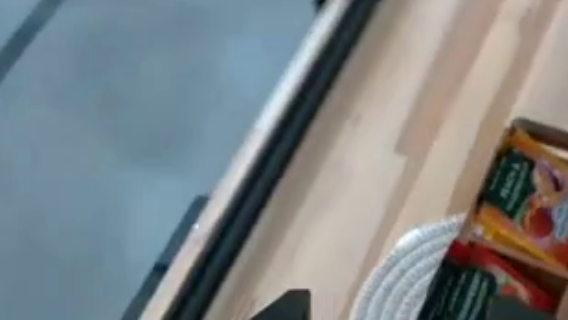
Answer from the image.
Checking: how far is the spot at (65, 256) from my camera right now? Approximately 1.49 m.
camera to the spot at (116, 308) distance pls Close to 1.39 m.
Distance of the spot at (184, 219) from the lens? It's roughly 1.45 m from the lens.
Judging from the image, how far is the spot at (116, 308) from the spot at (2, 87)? Roughly 0.78 m in a straight line.
